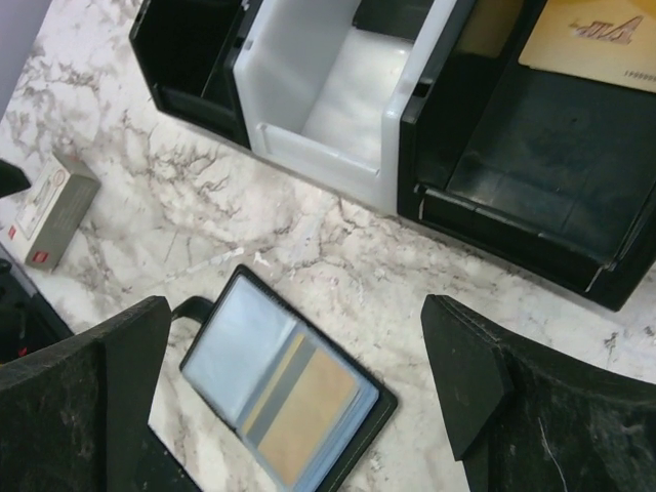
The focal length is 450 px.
> The surface at (448, 37) or the surface at (591, 411): which one is nearer the camera?
(A) the surface at (448, 37)
(B) the surface at (591, 411)
(B) the surface at (591, 411)
> Estimate the camera's range to the surface at (403, 116).
(A) 120.6cm
(B) 68.0cm
(C) 21.6cm
(D) 38.3cm
(C) 21.6cm
> Quick check: how far is the surface at (293, 468) from the surface at (448, 37)?
(A) 7.5cm
(B) 26.9cm
(C) 11.5cm
(D) 17.6cm
(B) 26.9cm
